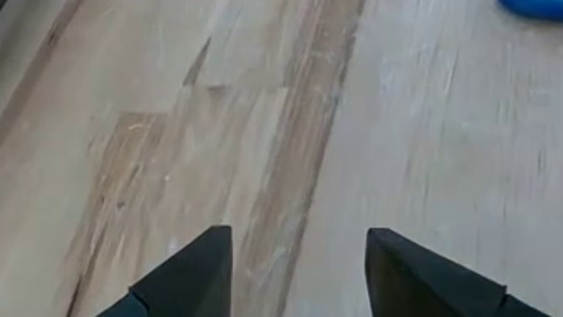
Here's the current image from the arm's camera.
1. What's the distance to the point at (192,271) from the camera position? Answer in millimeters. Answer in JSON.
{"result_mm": 83}
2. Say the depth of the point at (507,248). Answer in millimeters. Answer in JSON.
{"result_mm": 138}
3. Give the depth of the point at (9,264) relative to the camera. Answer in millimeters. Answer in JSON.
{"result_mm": 183}
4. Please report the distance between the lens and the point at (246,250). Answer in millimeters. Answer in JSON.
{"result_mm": 159}
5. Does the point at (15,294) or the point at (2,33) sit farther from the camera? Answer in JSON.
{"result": "point at (2,33)"}
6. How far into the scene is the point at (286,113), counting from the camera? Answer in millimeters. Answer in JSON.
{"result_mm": 181}
